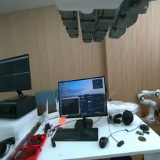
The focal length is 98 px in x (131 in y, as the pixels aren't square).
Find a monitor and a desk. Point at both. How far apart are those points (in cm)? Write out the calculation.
Monitor: pixel (83, 98), depth ≈ 109.3 cm
Desk: pixel (117, 146), depth ≈ 76.9 cm
Offset in the image plane ≈ 36.1 cm
Depth offset = 109.3 - 76.9 = 32.4 cm
Straight-line distance = √(offset in the image plane² + depth offset²) = √(36.1² + 32.4²) = 48.5 cm
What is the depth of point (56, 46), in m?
2.831
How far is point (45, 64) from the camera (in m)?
2.873
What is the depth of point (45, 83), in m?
2.902
